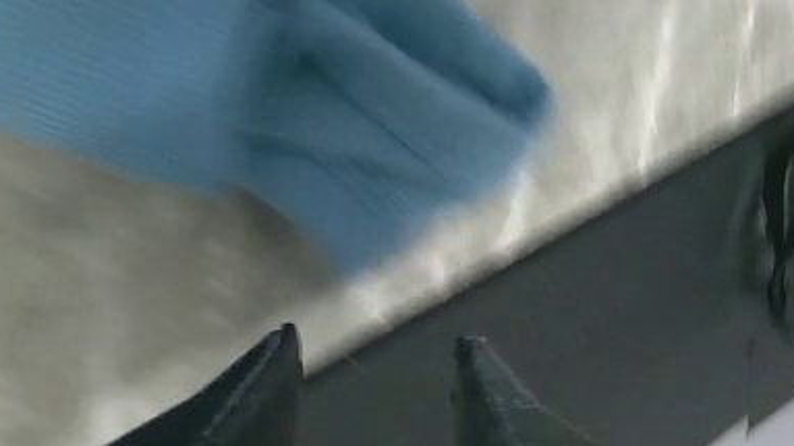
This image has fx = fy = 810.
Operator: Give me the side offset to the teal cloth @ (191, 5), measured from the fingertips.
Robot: 34 mm to the left
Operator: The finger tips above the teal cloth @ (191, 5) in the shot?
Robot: no
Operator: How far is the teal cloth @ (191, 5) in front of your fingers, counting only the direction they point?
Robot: approx. 46 mm
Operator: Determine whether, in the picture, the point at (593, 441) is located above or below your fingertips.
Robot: below
